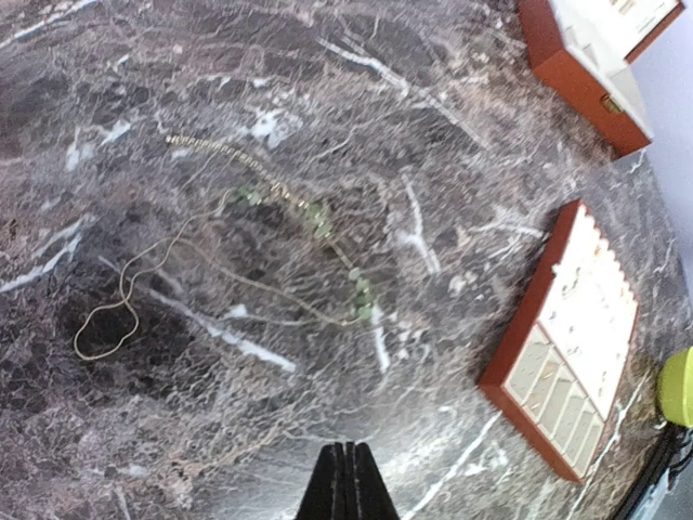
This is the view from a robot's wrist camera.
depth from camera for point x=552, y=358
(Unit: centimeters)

~24 centimeters

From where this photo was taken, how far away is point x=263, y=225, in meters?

~0.20 meters

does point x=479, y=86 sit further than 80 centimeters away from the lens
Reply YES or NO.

NO

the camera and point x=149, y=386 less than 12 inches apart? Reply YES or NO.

YES

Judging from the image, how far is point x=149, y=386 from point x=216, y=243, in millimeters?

~81 millimeters

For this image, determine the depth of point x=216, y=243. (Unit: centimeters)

~19 centimeters

